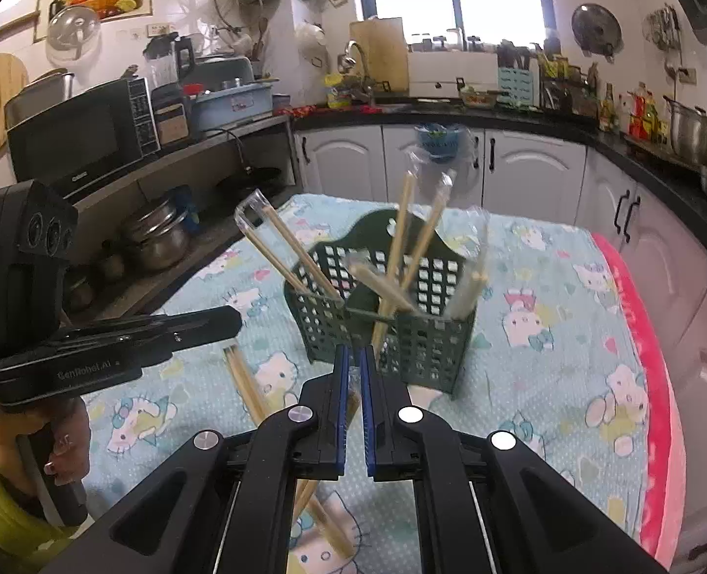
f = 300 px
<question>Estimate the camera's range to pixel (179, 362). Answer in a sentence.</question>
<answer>The camera sees pixel (179, 362) at a depth of 35.3 centimeters.</answer>
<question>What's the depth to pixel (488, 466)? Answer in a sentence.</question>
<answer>Pixel (488, 466) is at a depth of 6.2 centimeters.</answer>
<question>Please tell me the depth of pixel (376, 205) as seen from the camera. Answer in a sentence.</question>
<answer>Looking through the camera, pixel (376, 205) is about 69.1 centimeters away.</answer>
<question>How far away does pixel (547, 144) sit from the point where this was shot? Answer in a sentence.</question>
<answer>Pixel (547, 144) sits 83.1 centimeters from the camera.</answer>
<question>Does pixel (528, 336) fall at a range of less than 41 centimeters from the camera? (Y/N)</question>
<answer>Y</answer>
